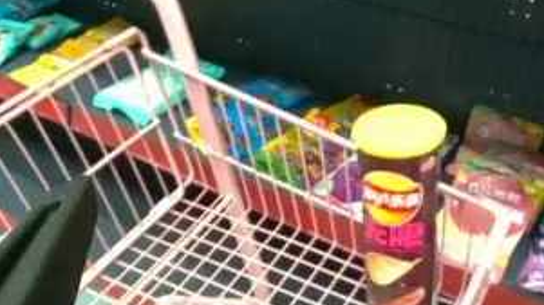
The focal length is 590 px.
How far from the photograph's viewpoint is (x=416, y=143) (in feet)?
1.354

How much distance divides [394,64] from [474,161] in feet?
0.699

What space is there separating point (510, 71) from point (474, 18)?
0.297 feet

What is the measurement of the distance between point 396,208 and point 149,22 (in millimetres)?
871

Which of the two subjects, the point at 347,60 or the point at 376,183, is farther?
the point at 347,60

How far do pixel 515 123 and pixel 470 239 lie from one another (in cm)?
24.8

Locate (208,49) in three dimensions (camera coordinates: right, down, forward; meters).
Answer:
(-0.115, -0.189, 1.125)

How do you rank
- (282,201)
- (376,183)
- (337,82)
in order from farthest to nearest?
(337,82) → (282,201) → (376,183)

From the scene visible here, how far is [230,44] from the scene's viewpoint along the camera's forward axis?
109.5 centimetres

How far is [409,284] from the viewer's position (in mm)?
470

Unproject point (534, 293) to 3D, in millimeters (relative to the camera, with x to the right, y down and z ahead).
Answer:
(306, 163, 655)

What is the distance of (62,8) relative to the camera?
1.294m

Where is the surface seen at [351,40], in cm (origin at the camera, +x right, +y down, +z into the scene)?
(12.9, -17.5, 95.4)

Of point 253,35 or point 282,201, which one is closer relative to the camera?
point 282,201

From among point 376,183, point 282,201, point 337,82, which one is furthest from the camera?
point 337,82

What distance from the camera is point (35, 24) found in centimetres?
122.2

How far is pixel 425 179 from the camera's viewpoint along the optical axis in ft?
1.377

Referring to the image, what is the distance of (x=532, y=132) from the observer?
85.8 cm

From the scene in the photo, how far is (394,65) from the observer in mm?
933

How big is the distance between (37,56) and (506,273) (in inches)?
36.94

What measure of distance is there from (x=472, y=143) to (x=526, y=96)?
10.0 centimetres

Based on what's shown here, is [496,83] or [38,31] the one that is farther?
[38,31]

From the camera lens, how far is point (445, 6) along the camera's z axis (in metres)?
0.844
